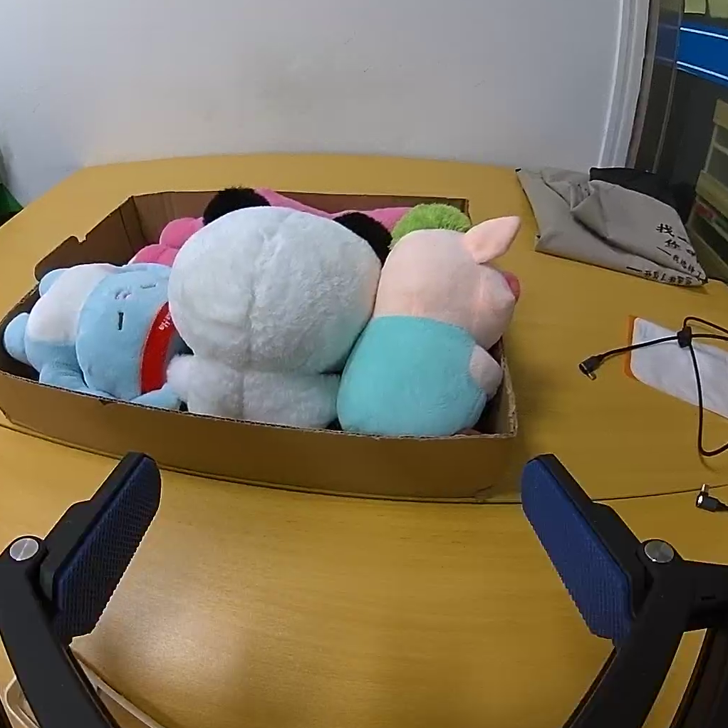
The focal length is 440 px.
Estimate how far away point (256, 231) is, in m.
0.283
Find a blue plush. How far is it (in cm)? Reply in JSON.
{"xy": [98, 333], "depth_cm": 30.7}
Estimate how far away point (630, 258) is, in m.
0.555
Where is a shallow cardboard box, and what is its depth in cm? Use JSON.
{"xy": [296, 459], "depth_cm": 27.9}
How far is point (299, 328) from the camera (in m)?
0.277
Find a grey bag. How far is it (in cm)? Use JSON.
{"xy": [601, 224], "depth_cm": 57.2}
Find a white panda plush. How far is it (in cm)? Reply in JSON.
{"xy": [273, 291], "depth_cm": 27.1}
